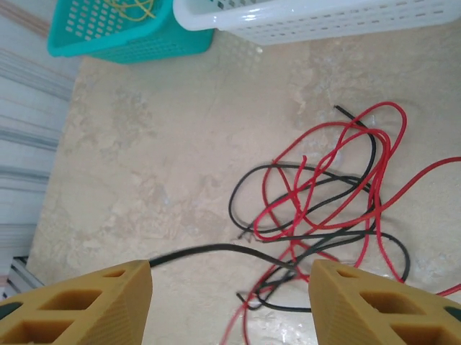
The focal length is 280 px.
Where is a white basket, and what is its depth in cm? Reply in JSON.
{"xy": [264, 21], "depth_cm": 21.5}
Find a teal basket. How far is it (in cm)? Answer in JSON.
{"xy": [87, 28], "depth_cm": 44.5}
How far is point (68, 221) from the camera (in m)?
0.50
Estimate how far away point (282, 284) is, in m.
0.27
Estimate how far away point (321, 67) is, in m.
0.29
